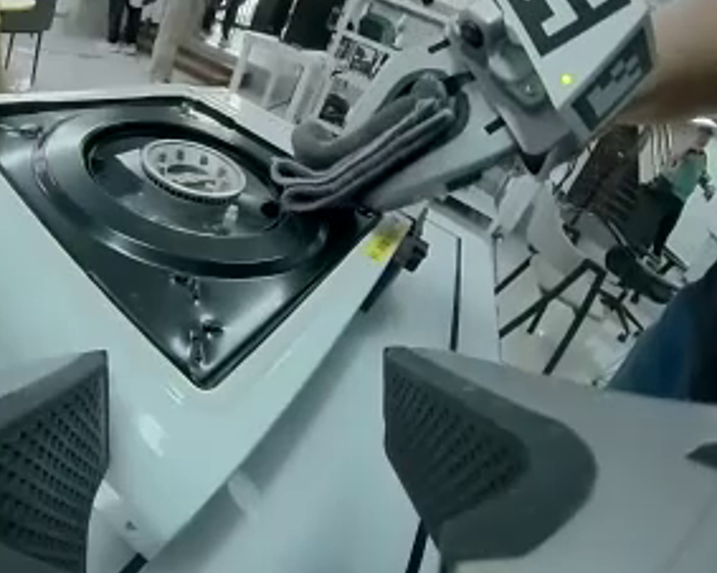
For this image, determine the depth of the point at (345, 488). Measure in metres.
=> 0.245
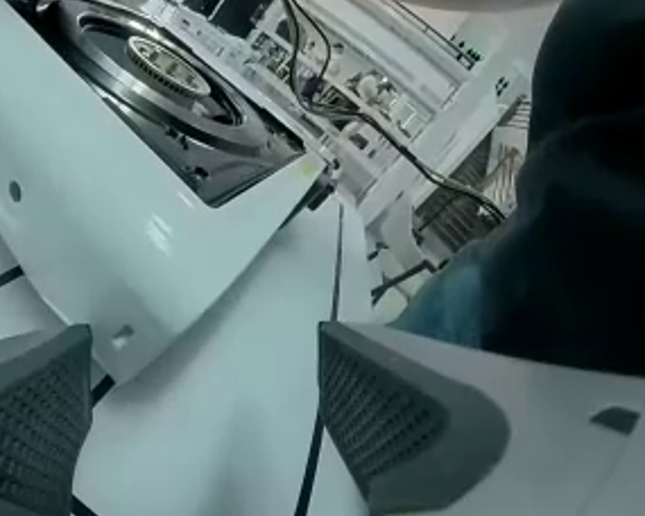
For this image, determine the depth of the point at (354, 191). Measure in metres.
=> 4.325
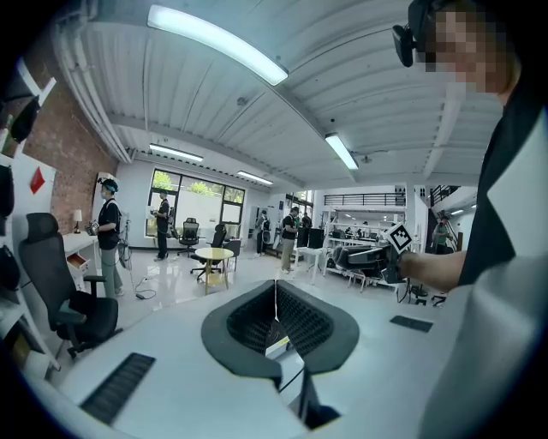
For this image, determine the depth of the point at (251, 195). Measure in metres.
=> 5.672
